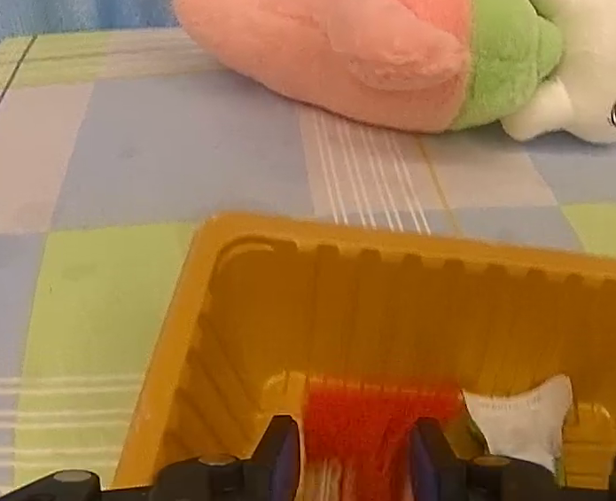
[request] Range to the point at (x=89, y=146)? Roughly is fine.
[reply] 16 in
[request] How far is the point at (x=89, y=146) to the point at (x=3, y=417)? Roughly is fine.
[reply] 8 in
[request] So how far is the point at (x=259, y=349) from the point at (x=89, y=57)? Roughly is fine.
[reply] 13 in
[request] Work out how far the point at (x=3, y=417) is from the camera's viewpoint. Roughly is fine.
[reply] 10 in
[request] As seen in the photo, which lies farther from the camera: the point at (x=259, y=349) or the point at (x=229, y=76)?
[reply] the point at (x=229, y=76)
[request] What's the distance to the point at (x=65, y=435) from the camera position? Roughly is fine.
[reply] 10 in
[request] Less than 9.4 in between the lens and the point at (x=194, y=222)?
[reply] no
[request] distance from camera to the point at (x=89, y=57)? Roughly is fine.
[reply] 20 in
